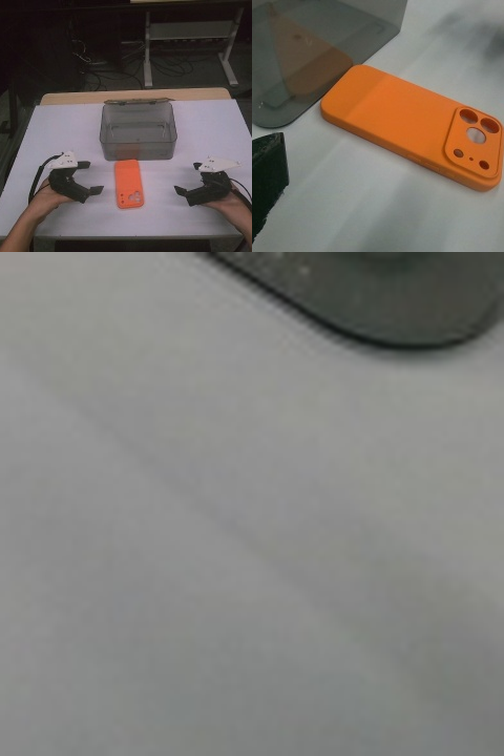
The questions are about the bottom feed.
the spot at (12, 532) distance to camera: 164 millimetres.
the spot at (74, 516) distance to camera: 168 millimetres.
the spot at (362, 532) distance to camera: 174 millimetres.
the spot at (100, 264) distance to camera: 200 millimetres.
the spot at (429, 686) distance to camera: 161 millimetres.
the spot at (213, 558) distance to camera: 167 millimetres.
